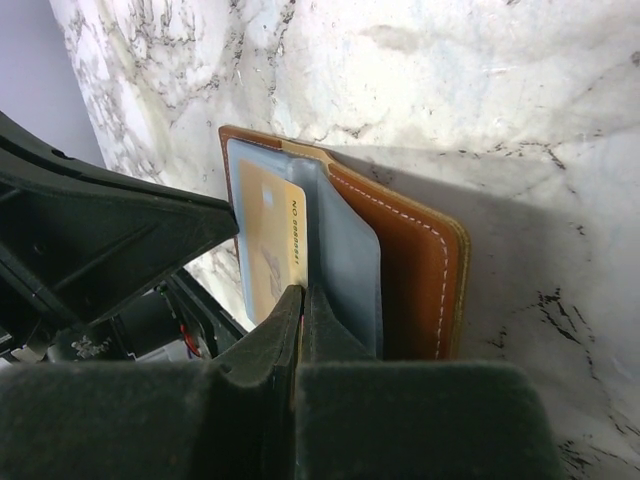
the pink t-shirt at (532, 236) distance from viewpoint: not in frame
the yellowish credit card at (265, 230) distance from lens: 16.2 centimetres
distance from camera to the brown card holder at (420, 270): 10.4 centimetres
